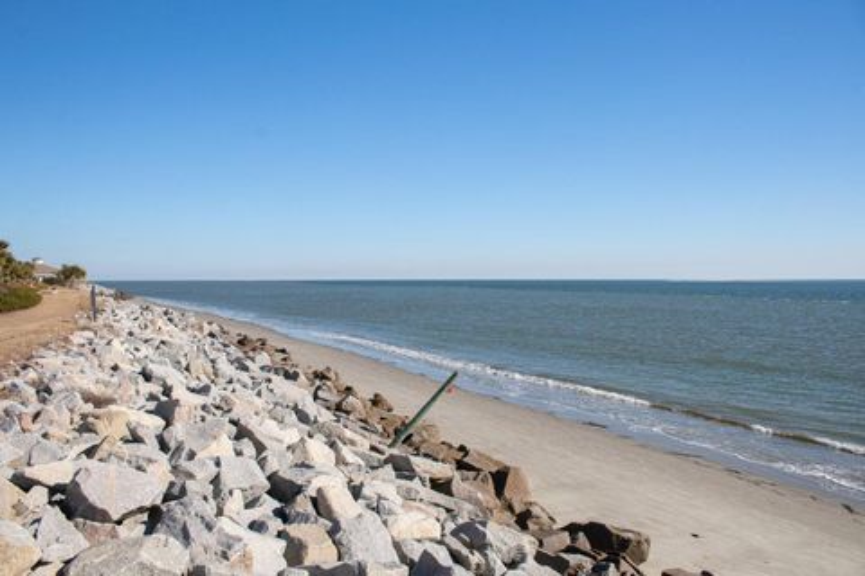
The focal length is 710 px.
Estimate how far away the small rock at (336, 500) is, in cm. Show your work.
Edges: (316, 507), (362, 507)
Real span ≈ 34.3 cm
Span in the image = 362 - 316 = 46 px
Distance from the camera = focal length * real span / span in the image = 710 * 34.3 / 46 = 529.4 cm
